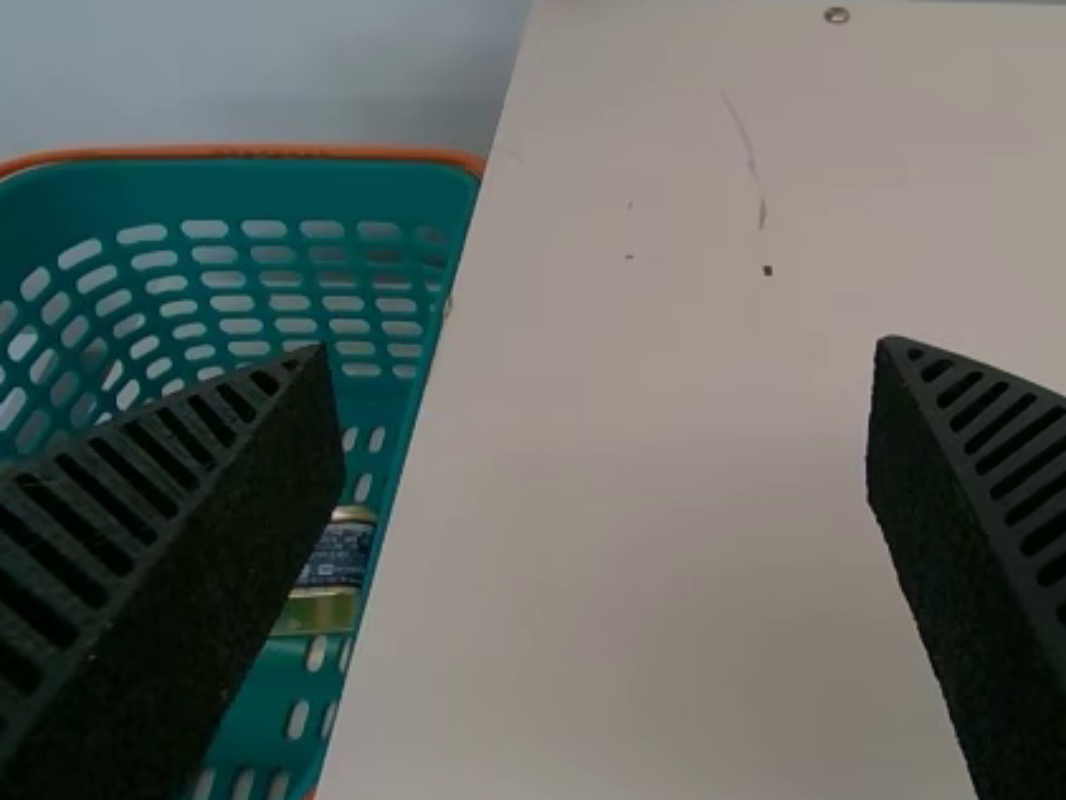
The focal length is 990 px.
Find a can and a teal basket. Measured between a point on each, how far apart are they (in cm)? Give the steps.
Can: pixel (330, 581), depth ~ 50.6 cm
Teal basket: pixel (100, 284), depth ~ 55.8 cm
Difference across the image ~ 21.7 cm
Depth difference = 55.8 - 50.6 = 5.2 cm
Total distance = sqrt(difference across the image**2 + depth difference**2) = sqrt(21.7**2 + 5.2**2) = 22.3 cm
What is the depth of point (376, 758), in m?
0.279
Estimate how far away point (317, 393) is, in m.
0.125
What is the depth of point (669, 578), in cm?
31.7
